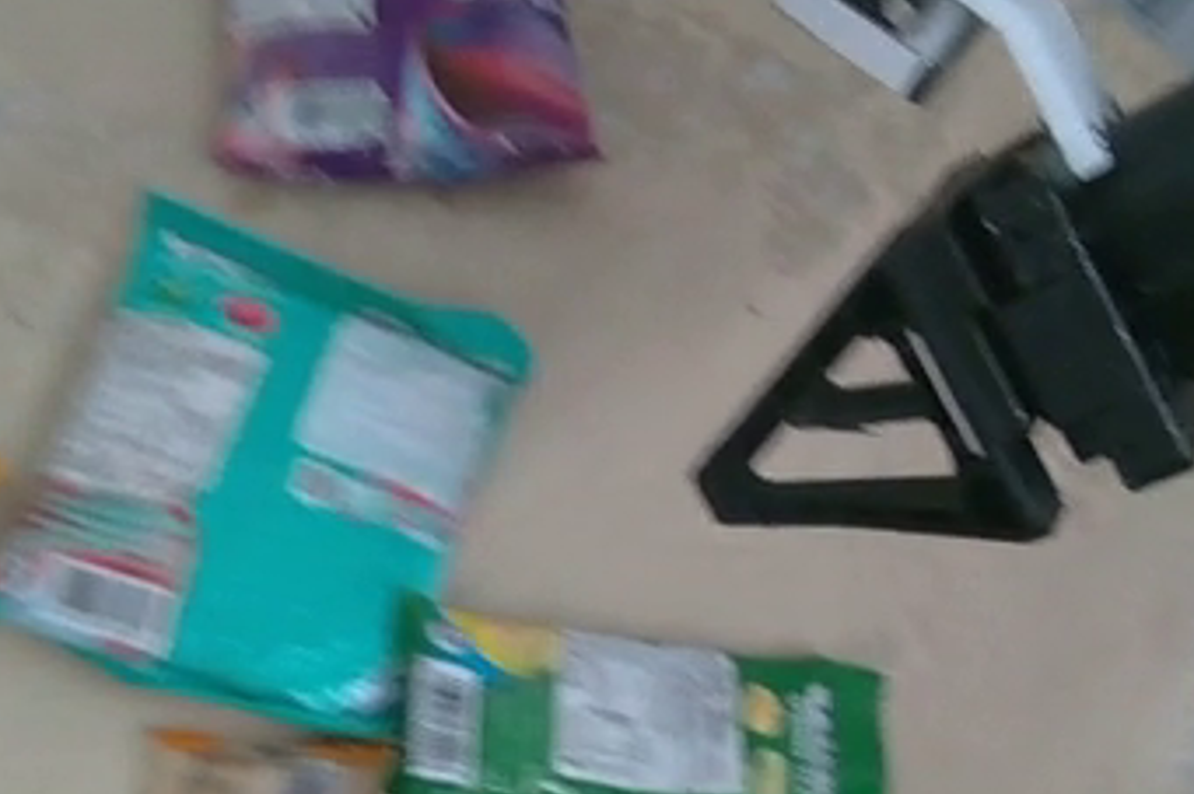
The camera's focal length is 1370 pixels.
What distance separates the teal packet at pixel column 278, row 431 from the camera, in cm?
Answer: 41.3
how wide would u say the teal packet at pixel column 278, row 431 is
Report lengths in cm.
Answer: 12.1
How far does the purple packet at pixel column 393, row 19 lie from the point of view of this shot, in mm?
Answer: 472
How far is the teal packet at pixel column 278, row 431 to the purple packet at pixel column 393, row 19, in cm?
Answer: 16.2
